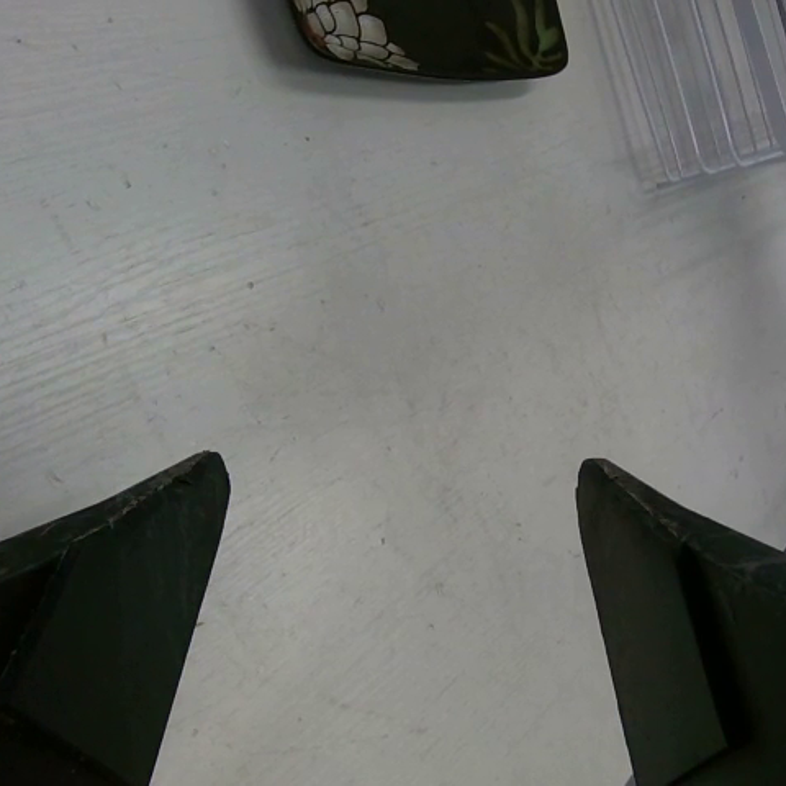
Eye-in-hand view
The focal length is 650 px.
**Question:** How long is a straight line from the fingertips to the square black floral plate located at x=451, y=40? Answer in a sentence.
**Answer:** The gap between the jaw tips and the square black floral plate is about 30 centimetres.

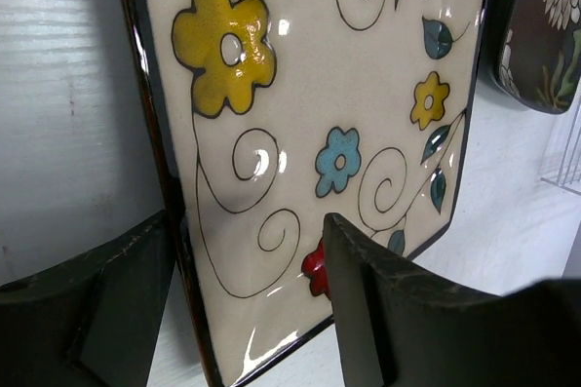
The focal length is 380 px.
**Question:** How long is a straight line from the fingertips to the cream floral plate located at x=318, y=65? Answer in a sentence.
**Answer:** The gap between the jaw tips and the cream floral plate located at x=318, y=65 is about 7 centimetres.

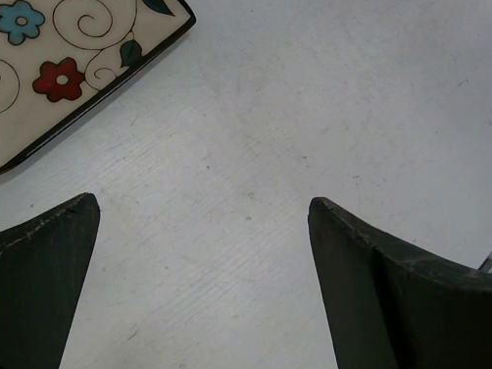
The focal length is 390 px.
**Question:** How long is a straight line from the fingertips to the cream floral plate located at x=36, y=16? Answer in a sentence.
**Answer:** The gap between the jaw tips and the cream floral plate is about 24 centimetres.

